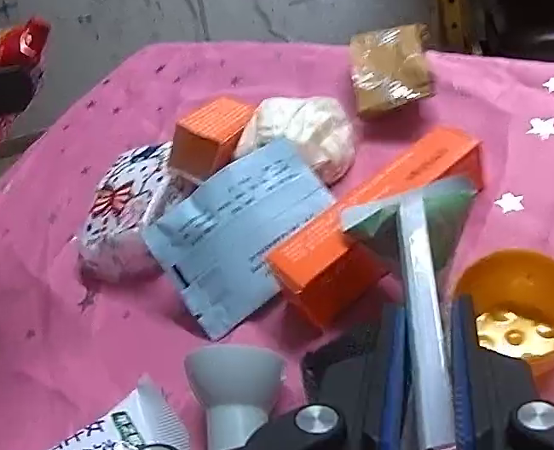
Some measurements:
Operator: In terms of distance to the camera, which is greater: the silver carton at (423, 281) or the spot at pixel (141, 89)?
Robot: the spot at pixel (141, 89)
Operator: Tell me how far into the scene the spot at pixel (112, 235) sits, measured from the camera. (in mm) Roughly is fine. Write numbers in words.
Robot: two hundred twenty-six millimetres
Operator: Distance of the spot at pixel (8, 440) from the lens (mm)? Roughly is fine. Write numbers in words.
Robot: one hundred ninety-four millimetres
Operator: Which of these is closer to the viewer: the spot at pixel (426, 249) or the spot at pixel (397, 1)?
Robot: the spot at pixel (426, 249)
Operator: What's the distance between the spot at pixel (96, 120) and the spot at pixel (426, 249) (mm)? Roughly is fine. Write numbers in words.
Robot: three hundred eleven millimetres
